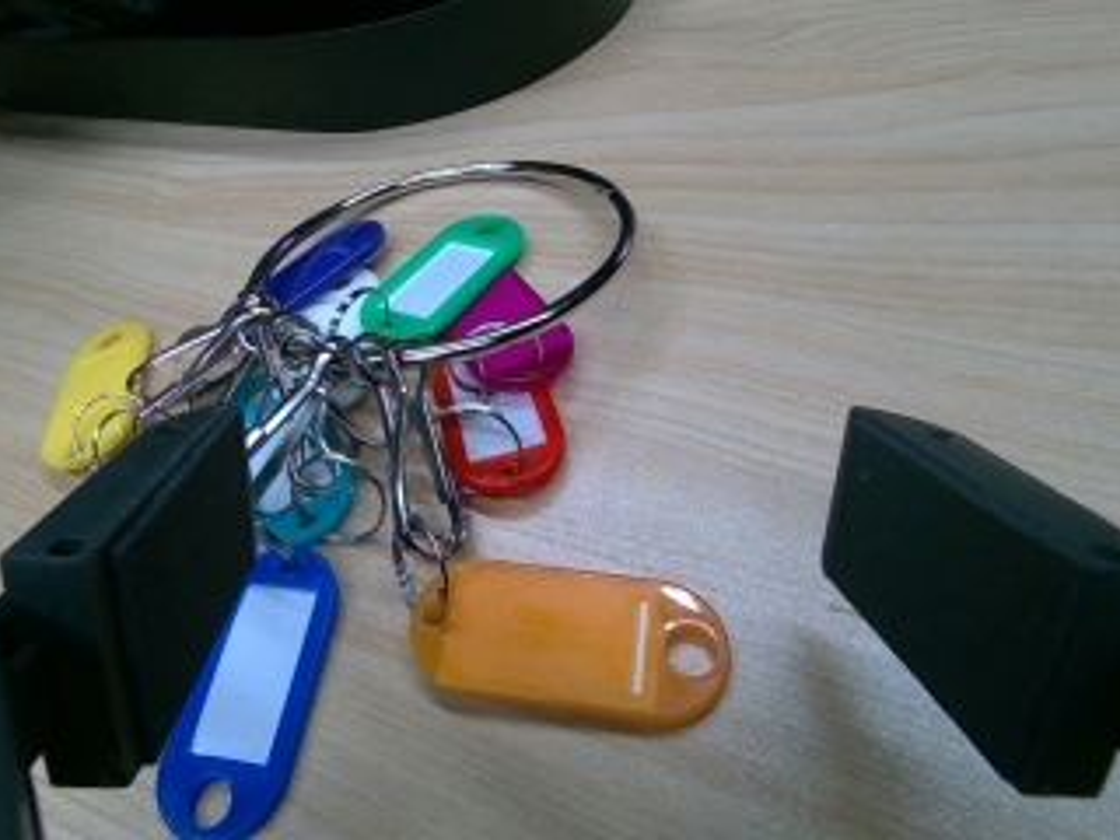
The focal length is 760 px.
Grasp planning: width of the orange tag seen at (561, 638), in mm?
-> 21 mm
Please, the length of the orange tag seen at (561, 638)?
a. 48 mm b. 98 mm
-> a.
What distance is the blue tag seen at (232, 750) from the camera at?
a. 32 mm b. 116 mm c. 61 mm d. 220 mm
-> b.
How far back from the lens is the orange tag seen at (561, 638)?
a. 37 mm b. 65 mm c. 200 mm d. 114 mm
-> d.
